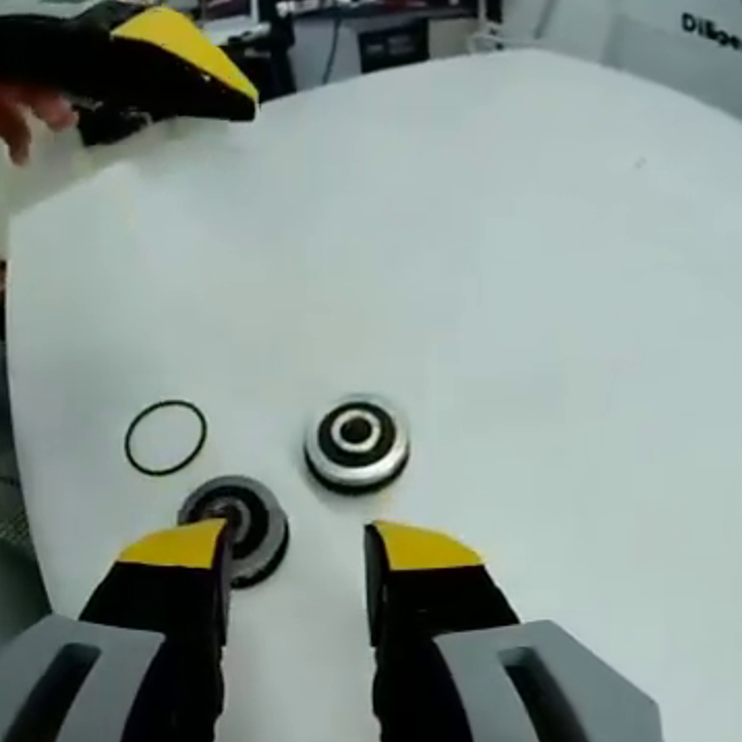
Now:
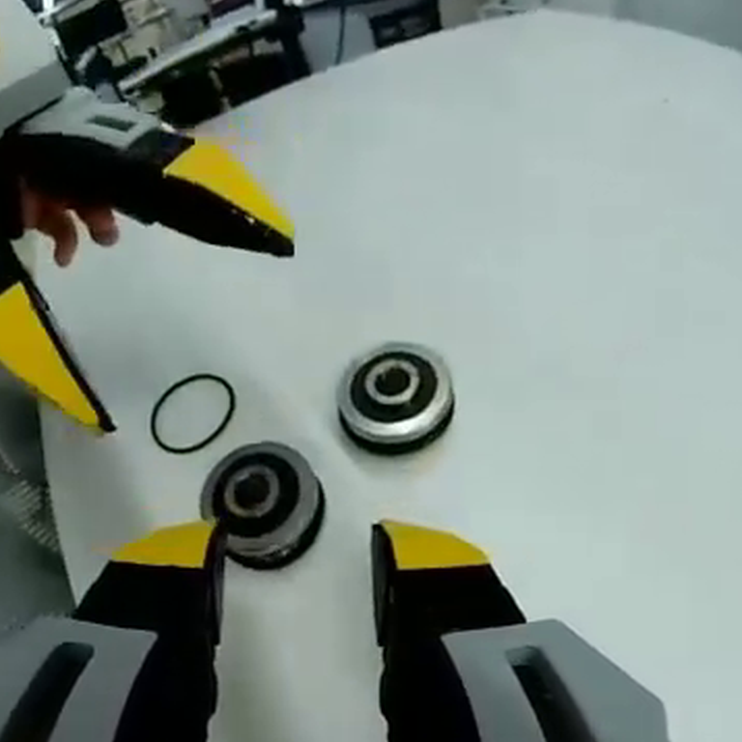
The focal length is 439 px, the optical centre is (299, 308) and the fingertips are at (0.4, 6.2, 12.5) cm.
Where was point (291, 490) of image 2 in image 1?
[260, 521]
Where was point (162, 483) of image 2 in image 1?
[139, 504]
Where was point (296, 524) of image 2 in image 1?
[265, 552]
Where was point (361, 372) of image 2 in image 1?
[327, 418]
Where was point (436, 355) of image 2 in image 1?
[396, 407]
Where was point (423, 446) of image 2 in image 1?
[383, 488]
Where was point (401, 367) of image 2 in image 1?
[364, 418]
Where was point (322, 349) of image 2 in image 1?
[289, 388]
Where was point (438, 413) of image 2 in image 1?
[396, 460]
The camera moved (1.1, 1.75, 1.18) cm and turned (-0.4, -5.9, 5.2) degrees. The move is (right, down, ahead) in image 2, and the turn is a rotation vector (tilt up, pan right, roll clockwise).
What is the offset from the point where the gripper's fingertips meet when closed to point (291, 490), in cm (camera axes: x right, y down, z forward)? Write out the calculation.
In image 1: (260, 521)
Lens distortion: significant, but it mostly cancels in the depth
Without the rotation = (260, 521) rotated by (0.4, 5.9, -5.2) degrees = (325, 517)
Parallax in x = 325 - 291 = 34 px
Pixels from centre = 325 - 299 = 26 px
Depth = (focal length * move right - pixels from centre * move ahead) / parallax = (439 * 1.1 - 26 * 1.18) / 34 = (482.9 - 30.68) / 34 = 452.22 / 34 = 13.3 cm
Right of the camera ≈ -0.3 cm
Down from the camera ≈ 5.9 cm
Offset = (right, down, depth) - fingertips = (-0.3, 5.9, 13.3) - (0.4, 6.2, 12.5) = (-0.7, -0.3, 0.8) cm
Between the fingers? maybe
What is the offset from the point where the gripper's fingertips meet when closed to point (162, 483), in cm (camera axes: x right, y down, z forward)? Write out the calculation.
In image 1: (139, 504)
Lens distortion: too large to triangulate
Depth by eye ≈ 16.8 cm
Right of the camera ≈ -5.8 cm
Down from the camera ≈ 7.4 cm
Offset = (right, down, depth) - fingertips = (-5.8, 7.4, 16.8) - (0.4, 6.2, 12.5) = (-6.2, 1.2, 4.3) cm
Between the fingers? no
